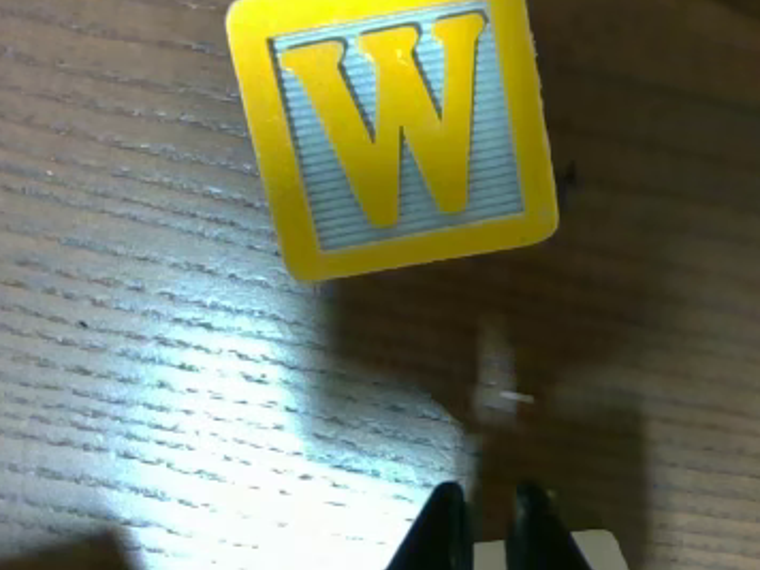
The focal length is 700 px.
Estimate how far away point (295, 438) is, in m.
0.111
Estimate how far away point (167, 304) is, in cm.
10.5
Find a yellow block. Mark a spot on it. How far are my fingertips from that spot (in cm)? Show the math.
Where the fingertips would meet: at (474, 539), depth ≈ 9.5 cm
Yellow block: at (385, 54), depth ≈ 6.9 cm
Ahead = object depth - fingertip depth = 6.9 - 9.5 = -2.6 cm
Right of the fingertips ≈ -0.9 cm
Down from the fingertips ≈ -5.8 cm
Total distance = sqrt(ahead^2 + right^2 + down^2) = sqrt((-2.6)^2 + (-0.9)^2 + (-5.8)^2) = 6.4 cm
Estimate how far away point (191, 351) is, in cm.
10.7
